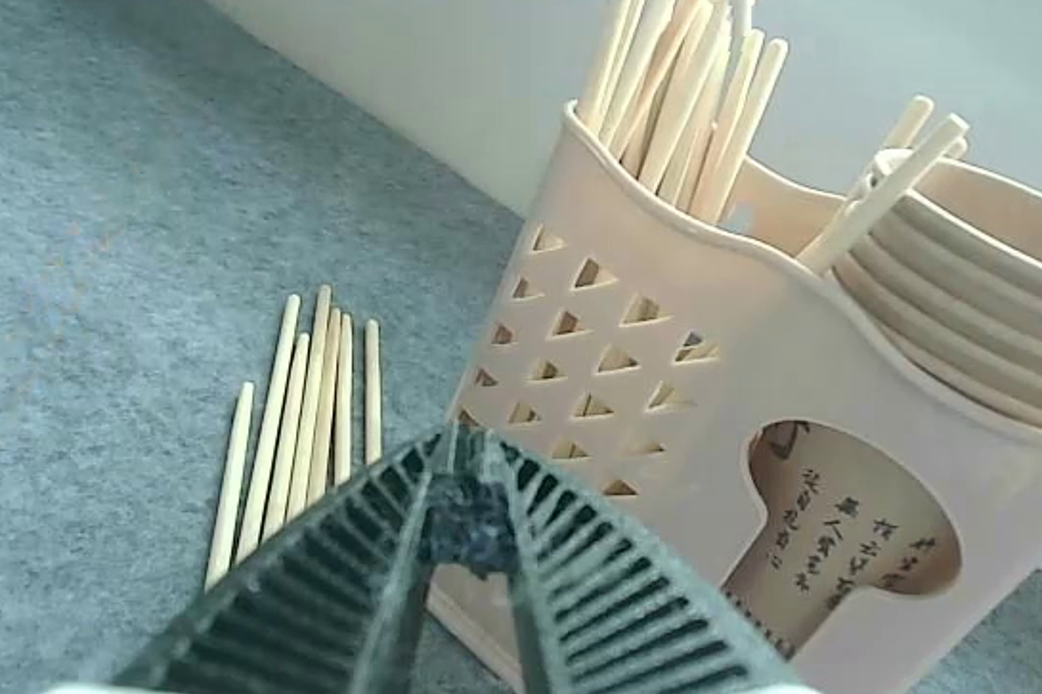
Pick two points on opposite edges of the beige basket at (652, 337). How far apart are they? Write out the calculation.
Physical span ~ 13.5 cm
Edge pixels: (530, 216), (1012, 587)
Span in pixels = sqrt((1012 - 530)**2 + (587 - 216)**2) = 608 px
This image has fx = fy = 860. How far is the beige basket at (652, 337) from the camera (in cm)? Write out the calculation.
Depth = focal length * physical span / span in pixels = 860 * 13.5 / 608 = 19.1 cm
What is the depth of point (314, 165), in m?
0.492
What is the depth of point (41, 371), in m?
0.288
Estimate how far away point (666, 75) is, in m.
0.225
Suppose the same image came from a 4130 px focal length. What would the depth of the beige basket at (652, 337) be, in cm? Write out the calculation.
Depth = focal length * physical span / span in pixels = 4130 * 13.5 / 608 = 91.7 cm
